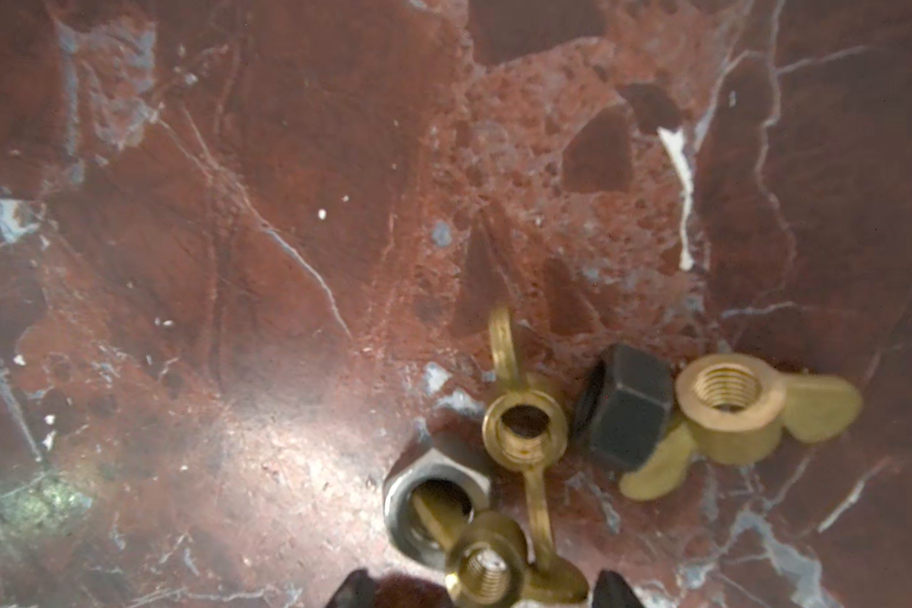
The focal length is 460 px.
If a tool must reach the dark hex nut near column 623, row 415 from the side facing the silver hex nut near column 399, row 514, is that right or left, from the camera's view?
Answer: left
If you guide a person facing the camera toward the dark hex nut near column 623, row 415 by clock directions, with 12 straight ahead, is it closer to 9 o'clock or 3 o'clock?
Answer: 9 o'clock
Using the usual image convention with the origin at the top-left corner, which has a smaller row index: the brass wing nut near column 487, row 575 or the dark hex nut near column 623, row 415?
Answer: the dark hex nut
